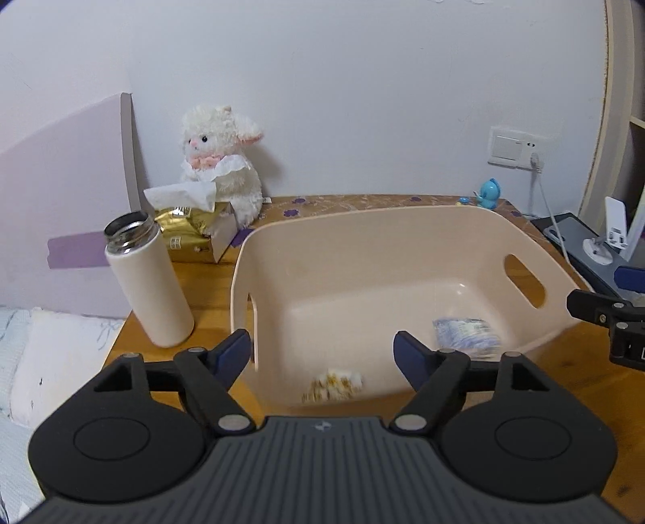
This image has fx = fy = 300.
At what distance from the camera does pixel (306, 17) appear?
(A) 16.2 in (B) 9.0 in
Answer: A
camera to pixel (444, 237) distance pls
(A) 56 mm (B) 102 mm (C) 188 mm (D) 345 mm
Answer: D
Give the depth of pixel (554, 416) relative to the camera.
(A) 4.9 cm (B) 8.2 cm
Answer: A
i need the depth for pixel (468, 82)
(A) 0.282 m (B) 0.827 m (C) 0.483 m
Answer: C
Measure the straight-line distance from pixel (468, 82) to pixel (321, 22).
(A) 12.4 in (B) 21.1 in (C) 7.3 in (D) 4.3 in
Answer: A
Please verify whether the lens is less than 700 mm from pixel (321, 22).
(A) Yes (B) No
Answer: A
